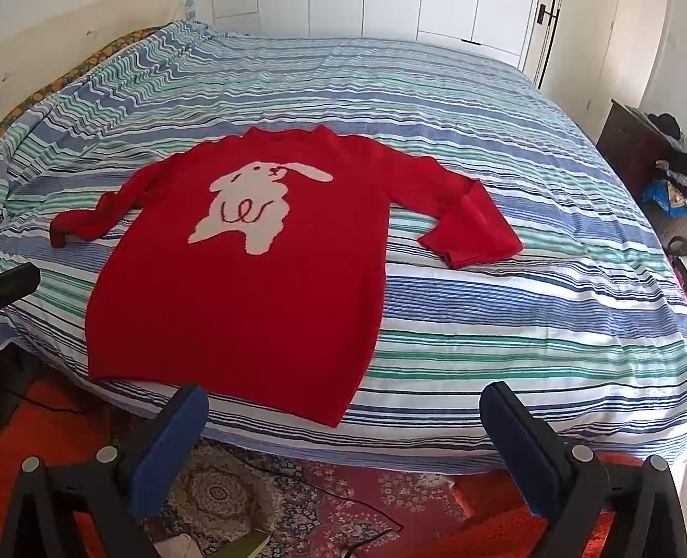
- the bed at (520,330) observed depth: 29 cm
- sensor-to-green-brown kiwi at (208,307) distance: not in this picture
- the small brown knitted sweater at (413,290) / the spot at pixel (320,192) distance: not in frame
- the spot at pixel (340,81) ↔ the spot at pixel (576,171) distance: 63 cm
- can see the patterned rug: yes
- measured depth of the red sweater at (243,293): 31 cm
